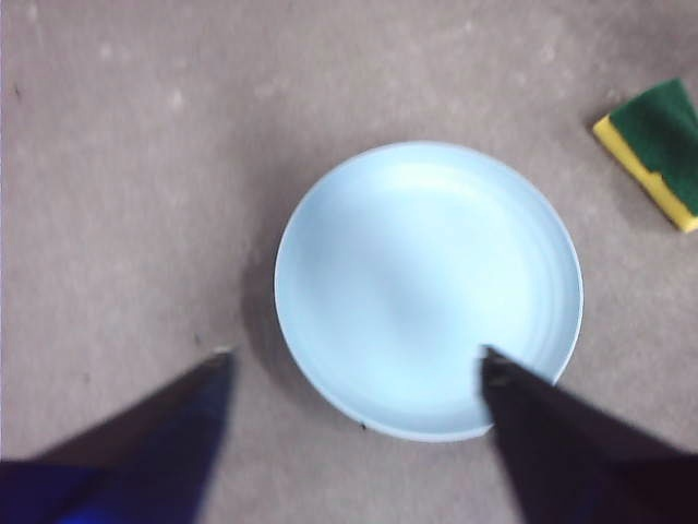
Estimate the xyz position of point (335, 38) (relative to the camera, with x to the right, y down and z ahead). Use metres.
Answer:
(-0.019, -0.195, 0.432)

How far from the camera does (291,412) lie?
32.1 cm

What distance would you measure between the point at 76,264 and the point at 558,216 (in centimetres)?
35.3

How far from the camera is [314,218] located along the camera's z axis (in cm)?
35.0

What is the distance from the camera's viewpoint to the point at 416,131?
39.9cm

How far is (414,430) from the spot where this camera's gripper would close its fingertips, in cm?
18.1

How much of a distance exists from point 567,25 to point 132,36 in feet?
1.25

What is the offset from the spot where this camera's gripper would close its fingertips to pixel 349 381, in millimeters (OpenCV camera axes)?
(-5, 49, 184)

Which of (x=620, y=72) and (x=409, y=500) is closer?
(x=409, y=500)

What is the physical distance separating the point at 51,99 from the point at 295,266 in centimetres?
25.7

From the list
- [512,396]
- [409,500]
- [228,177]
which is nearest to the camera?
[512,396]

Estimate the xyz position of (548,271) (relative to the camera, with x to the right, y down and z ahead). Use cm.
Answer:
(13.1, 0.6, 34.1)

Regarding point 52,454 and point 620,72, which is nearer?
point 52,454

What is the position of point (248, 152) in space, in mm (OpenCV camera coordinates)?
(-86, -87, 391)

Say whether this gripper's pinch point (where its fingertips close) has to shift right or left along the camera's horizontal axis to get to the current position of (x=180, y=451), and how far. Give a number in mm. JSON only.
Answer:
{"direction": "left", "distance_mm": 34}

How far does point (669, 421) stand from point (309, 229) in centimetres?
26.8

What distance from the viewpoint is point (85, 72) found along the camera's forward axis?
417 millimetres

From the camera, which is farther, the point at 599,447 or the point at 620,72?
the point at 620,72

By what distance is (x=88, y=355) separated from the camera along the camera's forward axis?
0.33 m

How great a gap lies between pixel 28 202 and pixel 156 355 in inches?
6.30

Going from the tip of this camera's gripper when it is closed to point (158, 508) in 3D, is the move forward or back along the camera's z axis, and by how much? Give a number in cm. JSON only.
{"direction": "back", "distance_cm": 4.2}

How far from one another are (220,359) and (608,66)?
43.4cm

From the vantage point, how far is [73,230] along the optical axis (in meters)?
0.36

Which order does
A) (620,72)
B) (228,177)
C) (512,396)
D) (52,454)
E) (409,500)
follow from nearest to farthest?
1. (52,454)
2. (512,396)
3. (409,500)
4. (228,177)
5. (620,72)

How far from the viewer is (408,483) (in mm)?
307

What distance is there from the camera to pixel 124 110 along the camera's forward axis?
1.324ft

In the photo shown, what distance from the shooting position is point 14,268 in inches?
13.92
